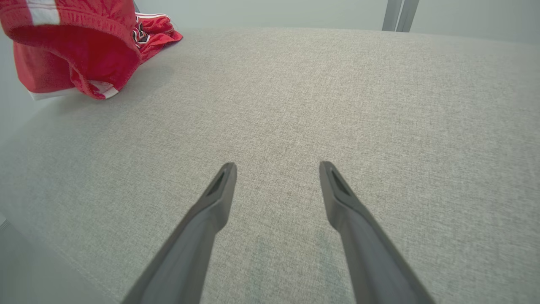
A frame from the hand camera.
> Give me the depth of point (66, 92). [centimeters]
34.7 centimeters
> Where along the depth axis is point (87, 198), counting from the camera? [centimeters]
22.6 centimeters
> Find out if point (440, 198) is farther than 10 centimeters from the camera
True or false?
true
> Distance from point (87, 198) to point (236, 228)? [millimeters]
184 millimeters
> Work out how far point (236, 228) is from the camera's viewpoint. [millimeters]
172 millimeters
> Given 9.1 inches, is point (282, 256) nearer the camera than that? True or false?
true
